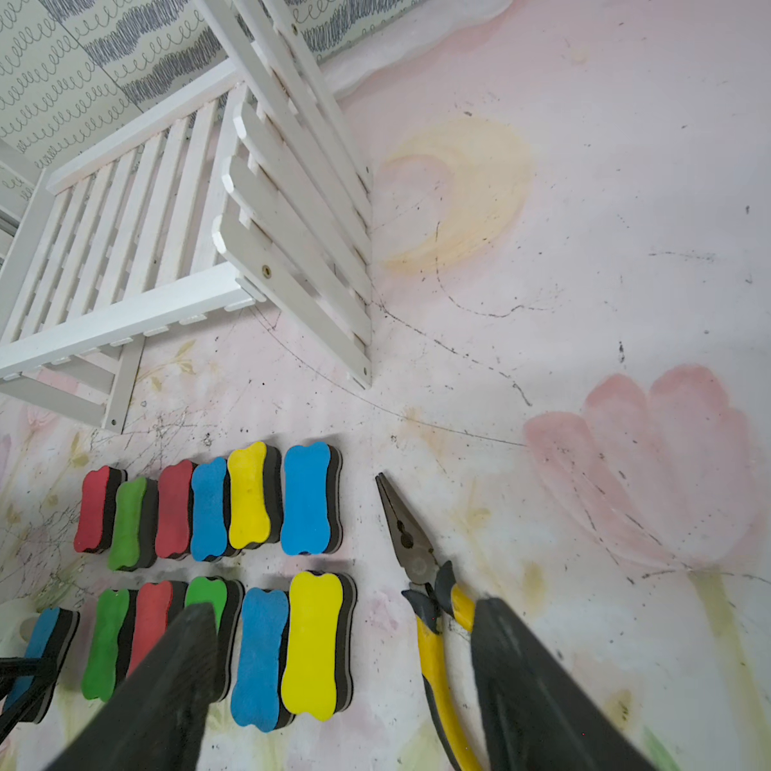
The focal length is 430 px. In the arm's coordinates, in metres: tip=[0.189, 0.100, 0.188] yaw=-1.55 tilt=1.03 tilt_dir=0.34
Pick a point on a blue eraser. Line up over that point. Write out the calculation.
Blue eraser: at (40, 644)
Spot straight below the gripper: (493, 625)
Gap right in the picture ≈ -0.338 m
Gap up in the picture ≈ -0.016 m
Picture right, in the arm's axes = (cos(yaw), sin(yaw)) = (cos(-1.55), sin(-1.55)) = (0.021, -1.000)
Picture up, in the arm's axes = (-sin(yaw), cos(yaw)) = (1.000, 0.021)
Move = gap right × picture right + gap up × picture up = -0.338 × (0.021, -1.000) + (-0.016) × (1.000, 0.021) = (-0.023, 0.338) m
Target = tip + move = (0.189, 0.100) + (-0.023, 0.338) = (0.166, 0.438) m
Distance to move = √((-0.023)² + 0.338²) = 0.339 m
Lined up already (within 0.02 m)? 0.339 ≥ 0.02, so no
